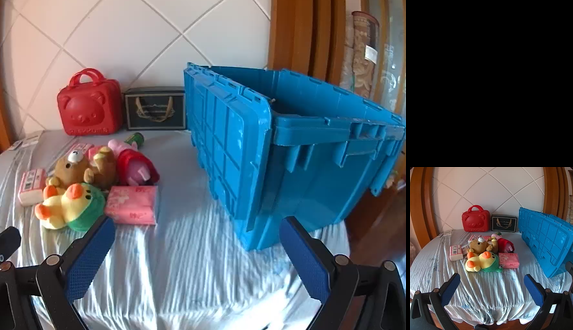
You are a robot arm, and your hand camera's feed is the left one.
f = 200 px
Question: The crate @ (324, 184) vs point (294, 123): how much deeper into the scene is the first?
Answer: 9.9 cm

Question: Distance of the crate @ (324, 184) relative to point (102, 113)?
Answer: 78.3 cm

Question: Could you check which is nearer to the camera, point (102, 113) or point (299, 292)?
Answer: Point (299, 292)

